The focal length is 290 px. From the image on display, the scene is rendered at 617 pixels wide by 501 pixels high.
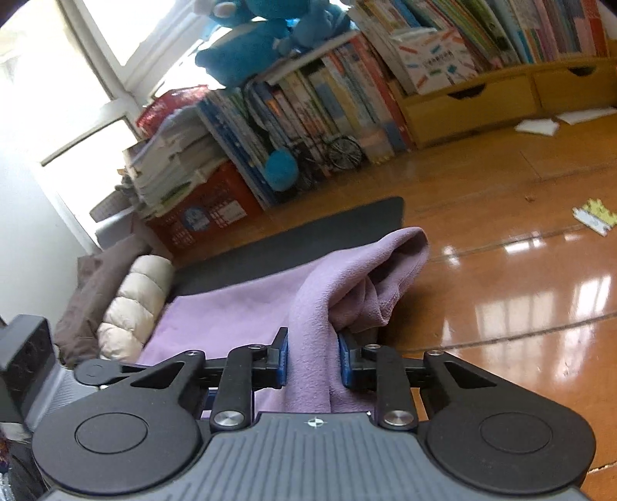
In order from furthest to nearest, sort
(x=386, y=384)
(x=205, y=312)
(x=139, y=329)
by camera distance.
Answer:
1. (x=139, y=329)
2. (x=205, y=312)
3. (x=386, y=384)

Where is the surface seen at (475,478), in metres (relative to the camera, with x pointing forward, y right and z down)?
(0.036, 0.029, 0.038)

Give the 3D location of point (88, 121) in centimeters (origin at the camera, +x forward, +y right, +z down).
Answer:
(60.3, -70.4, -45.1)

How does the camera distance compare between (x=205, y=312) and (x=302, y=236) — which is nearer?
(x=205, y=312)

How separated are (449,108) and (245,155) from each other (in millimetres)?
404

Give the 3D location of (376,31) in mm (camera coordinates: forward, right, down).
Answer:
(383, 110, -422)

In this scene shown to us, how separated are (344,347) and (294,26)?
0.567 metres

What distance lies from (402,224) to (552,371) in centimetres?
22.4

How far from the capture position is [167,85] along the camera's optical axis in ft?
2.271

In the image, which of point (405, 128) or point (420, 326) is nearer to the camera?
point (420, 326)

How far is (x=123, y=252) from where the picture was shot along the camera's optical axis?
19.33 inches

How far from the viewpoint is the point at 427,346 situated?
7.18 inches

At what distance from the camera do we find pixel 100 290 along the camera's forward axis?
401mm

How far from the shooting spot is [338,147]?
51.2 cm

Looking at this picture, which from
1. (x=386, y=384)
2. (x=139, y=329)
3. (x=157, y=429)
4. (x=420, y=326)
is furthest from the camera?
(x=139, y=329)

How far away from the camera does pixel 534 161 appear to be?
0.258 metres

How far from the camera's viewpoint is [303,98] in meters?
0.484

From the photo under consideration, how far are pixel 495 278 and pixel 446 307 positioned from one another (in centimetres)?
4.6

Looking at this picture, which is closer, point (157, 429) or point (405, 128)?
point (157, 429)

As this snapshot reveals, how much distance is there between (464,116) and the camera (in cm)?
38.0

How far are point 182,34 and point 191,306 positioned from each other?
29.37 inches

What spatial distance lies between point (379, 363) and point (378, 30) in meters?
0.550

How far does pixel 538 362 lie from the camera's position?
126 mm
